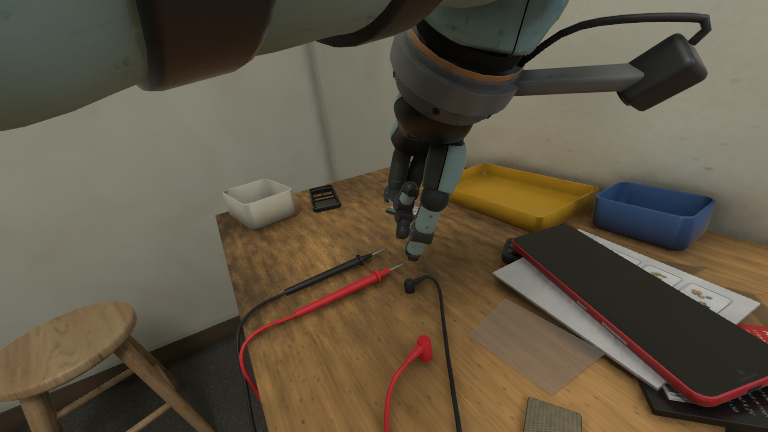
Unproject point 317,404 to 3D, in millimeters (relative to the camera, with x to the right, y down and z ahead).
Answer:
(-45, 127, 216)

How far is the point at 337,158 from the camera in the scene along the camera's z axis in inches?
50.46

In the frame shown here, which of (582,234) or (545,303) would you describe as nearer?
(545,303)

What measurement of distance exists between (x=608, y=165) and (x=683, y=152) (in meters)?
0.08

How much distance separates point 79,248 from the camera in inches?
40.40

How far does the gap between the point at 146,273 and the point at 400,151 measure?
127.3 centimetres

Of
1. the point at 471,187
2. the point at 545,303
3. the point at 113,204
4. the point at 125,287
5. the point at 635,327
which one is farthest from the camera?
the point at 125,287

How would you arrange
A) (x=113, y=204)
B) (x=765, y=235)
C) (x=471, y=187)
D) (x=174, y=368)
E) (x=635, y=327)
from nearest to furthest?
(x=635, y=327), (x=765, y=235), (x=471, y=187), (x=113, y=204), (x=174, y=368)

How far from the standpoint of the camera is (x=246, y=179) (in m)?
1.22

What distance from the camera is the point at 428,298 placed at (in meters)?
0.30

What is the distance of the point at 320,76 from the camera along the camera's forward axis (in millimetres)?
1176

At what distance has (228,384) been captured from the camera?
1.15 m

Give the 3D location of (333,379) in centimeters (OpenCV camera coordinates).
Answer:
(-3.7, 11.8, 23.2)

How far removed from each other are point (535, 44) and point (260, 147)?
1.21 metres

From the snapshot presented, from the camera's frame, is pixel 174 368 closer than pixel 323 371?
No

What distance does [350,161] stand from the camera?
1173mm

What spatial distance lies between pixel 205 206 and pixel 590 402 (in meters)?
1.26

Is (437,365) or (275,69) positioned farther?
(275,69)

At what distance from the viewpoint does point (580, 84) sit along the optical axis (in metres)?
0.14

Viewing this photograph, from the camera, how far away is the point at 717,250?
316 millimetres

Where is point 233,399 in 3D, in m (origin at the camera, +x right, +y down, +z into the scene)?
(-0.513, 0.625, 1.092)

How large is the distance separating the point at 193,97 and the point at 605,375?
124.6 cm

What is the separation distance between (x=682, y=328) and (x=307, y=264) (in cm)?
33.4
